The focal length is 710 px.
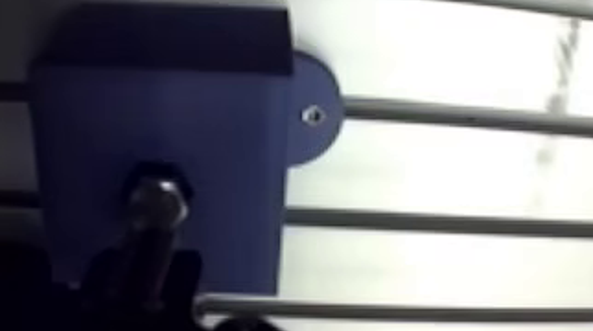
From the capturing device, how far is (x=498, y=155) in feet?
0.918

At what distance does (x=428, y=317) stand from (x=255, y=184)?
0.508 feet

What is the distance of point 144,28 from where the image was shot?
216mm

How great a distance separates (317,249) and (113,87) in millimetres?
138

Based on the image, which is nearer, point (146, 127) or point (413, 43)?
point (146, 127)

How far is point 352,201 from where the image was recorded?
0.945 ft

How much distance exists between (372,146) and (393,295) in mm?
76

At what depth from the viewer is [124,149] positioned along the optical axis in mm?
197

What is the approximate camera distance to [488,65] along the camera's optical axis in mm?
262

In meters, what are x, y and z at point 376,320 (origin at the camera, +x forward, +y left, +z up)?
(0.320, -0.037, -0.072)

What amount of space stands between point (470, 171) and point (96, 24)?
15.8cm

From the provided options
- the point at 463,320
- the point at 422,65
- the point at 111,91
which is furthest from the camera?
the point at 463,320

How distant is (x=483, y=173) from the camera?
0.284m

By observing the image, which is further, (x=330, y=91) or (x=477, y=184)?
(x=477, y=184)

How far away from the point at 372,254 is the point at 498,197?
0.059m

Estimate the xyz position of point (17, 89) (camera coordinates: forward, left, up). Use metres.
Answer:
(0.264, 0.110, 0.031)

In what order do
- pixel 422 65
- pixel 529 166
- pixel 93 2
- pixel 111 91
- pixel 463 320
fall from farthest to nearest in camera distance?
1. pixel 463 320
2. pixel 529 166
3. pixel 422 65
4. pixel 93 2
5. pixel 111 91

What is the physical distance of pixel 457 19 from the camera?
0.253 m

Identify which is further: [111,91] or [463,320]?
[463,320]

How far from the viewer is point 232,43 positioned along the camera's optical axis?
21.0cm

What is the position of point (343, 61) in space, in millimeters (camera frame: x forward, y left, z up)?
(260, -17, 39)

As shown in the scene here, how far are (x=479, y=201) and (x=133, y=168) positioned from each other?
6.06 inches

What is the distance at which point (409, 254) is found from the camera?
30.2 cm
